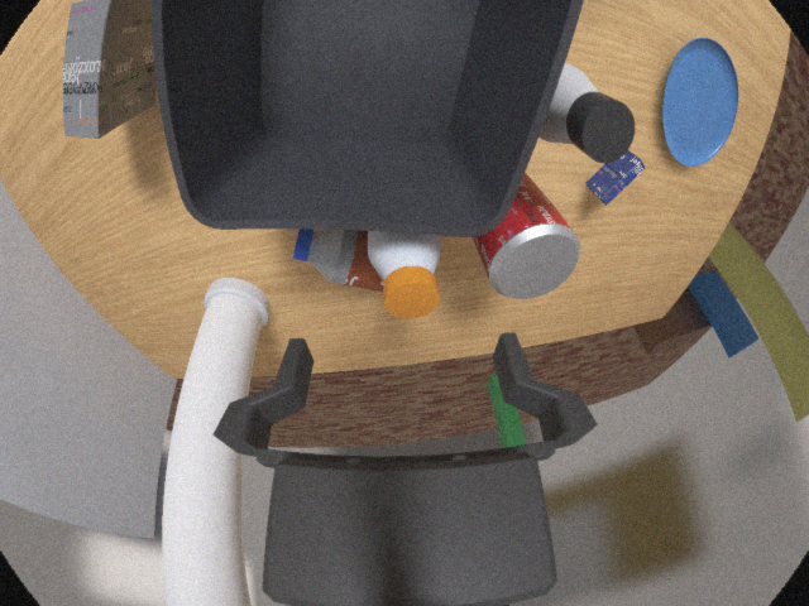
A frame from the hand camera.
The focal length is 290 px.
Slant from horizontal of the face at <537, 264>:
0°
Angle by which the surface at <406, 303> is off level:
0°
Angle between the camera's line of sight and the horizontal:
39°
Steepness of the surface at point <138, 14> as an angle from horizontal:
90°
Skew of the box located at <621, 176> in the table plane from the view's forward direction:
38°
